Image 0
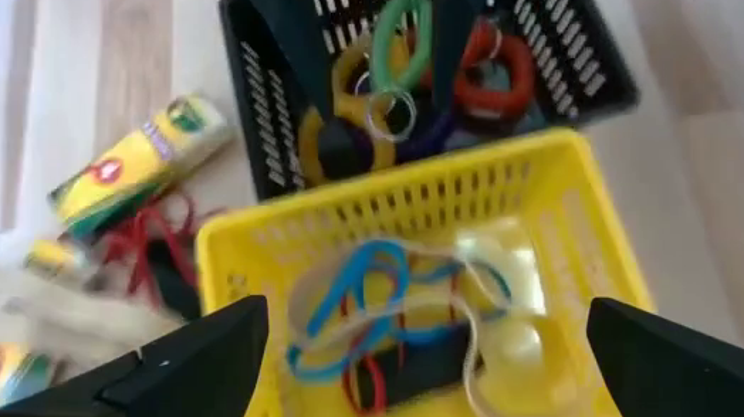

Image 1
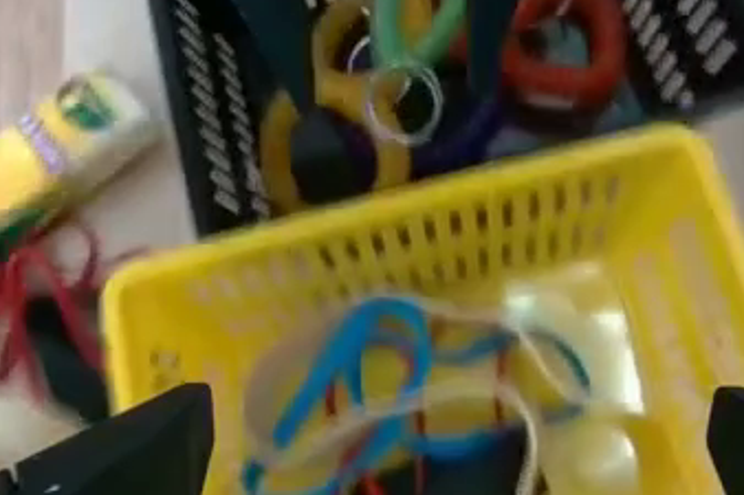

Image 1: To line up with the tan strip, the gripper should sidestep left.
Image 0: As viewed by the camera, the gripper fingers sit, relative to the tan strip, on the right.
